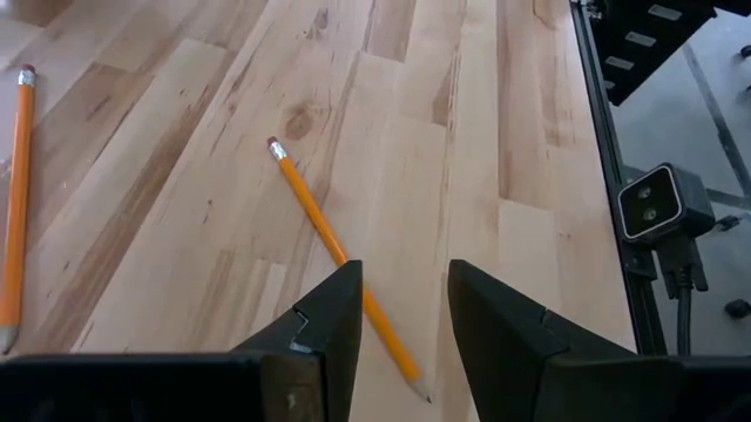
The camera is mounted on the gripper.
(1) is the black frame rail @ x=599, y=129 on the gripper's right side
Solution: Yes
